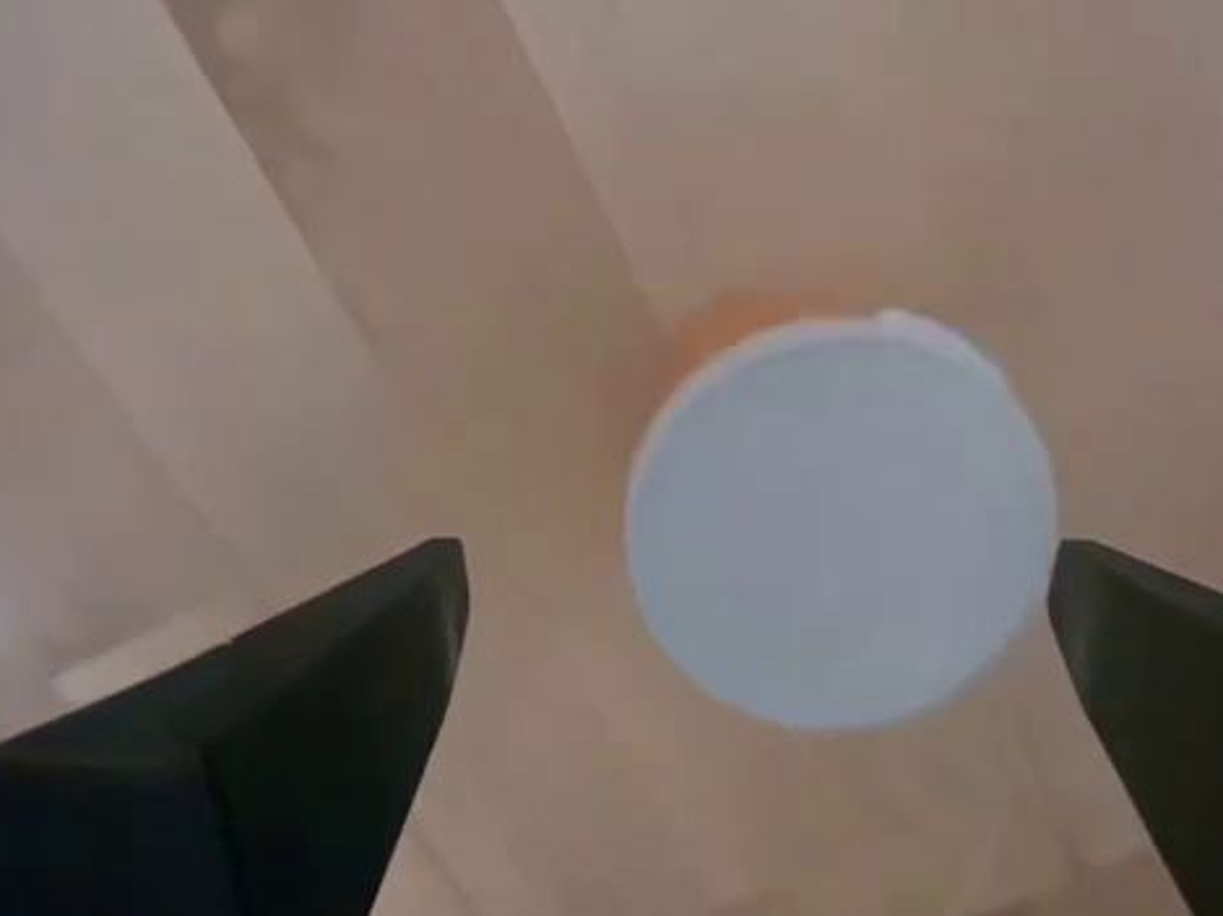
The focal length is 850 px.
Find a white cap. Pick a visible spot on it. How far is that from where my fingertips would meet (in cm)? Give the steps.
Where the fingertips would meet: pixel (757, 606), depth: about 10.9 cm
White cap: pixel (844, 487), depth: about 8.6 cm
Ahead = object depth - fingertip depth = 8.6 - 10.9 = -2.3 cm
Right of the fingertips: about 0.6 cm
Down from the fingertips: about -1.6 cm
Straight-line distance = sqrt(ahead^2 + right^2 + down^2) = sqrt((-2.3)^2 + 0.6^2 + (-1.6)^2) = 2.9 cm
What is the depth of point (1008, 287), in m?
0.144
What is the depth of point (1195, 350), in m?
0.147
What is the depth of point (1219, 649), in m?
0.076
